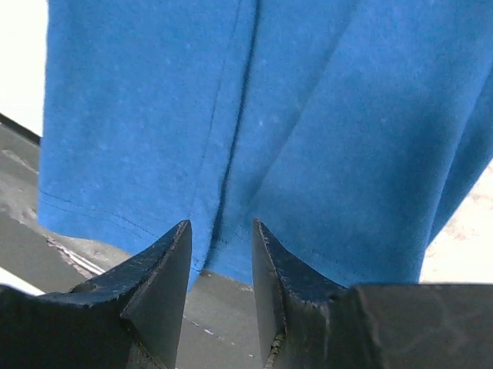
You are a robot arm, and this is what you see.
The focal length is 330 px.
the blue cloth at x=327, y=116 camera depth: 153 mm
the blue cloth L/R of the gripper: right
